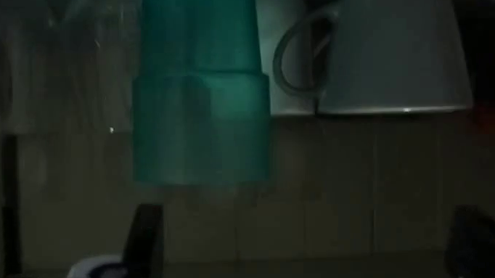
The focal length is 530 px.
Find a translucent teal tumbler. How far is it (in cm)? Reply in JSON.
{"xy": [200, 91], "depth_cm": 29.3}
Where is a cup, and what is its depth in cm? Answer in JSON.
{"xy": [397, 66], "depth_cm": 32.5}
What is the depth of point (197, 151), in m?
0.291
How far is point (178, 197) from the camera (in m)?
0.597
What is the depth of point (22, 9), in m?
0.386
